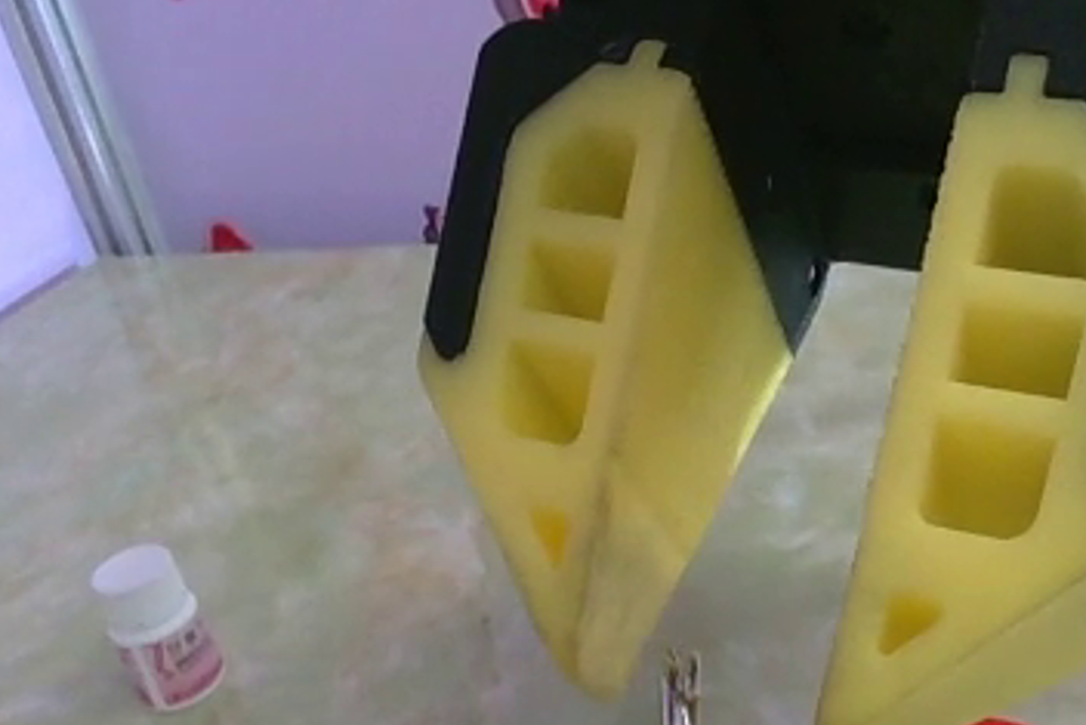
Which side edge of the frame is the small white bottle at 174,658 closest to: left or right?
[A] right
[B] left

[B] left

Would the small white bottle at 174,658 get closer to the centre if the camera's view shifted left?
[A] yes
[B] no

[A] yes

